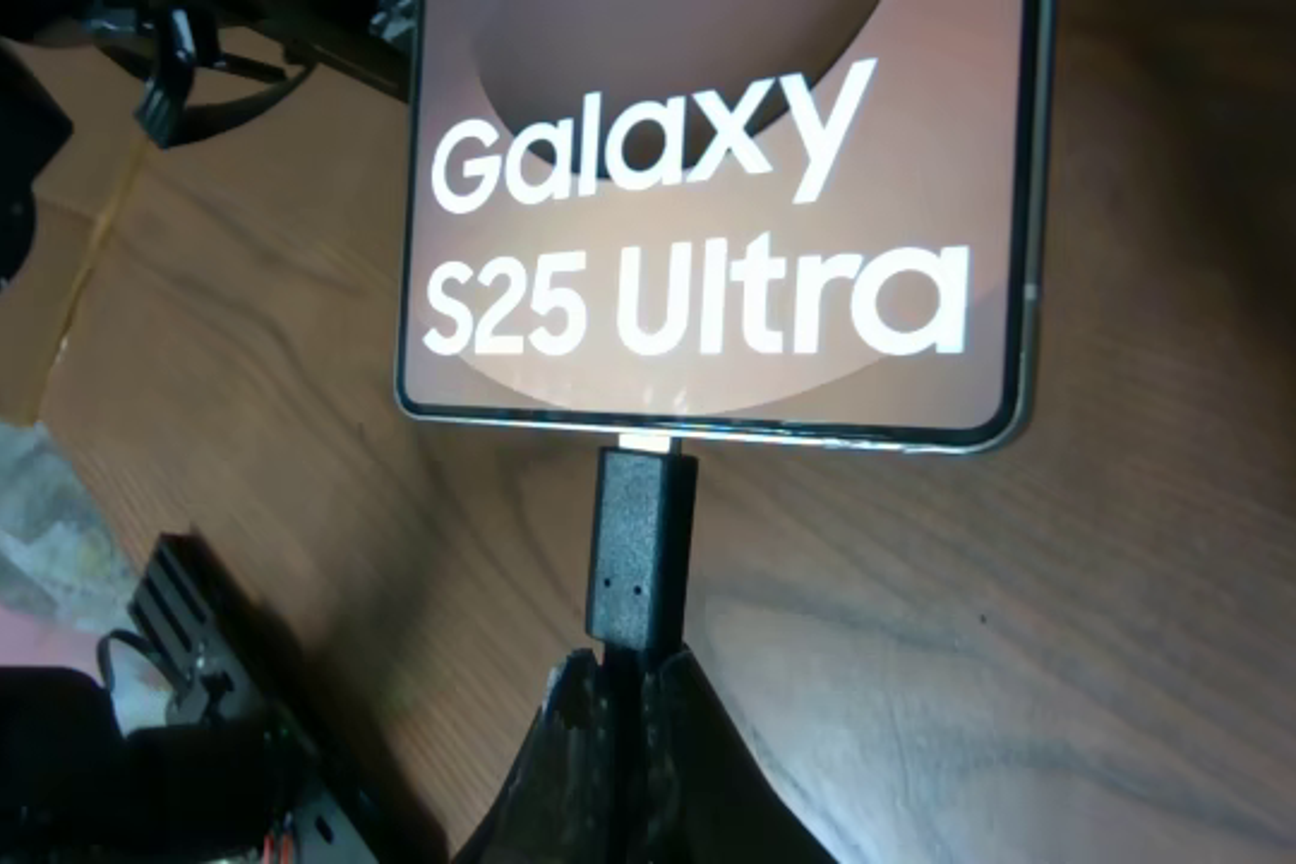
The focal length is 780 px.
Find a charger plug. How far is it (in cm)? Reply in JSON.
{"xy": [639, 541], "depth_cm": 9.0}
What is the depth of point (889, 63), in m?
0.08
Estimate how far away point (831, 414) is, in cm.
7.7
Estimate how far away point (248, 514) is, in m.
0.48
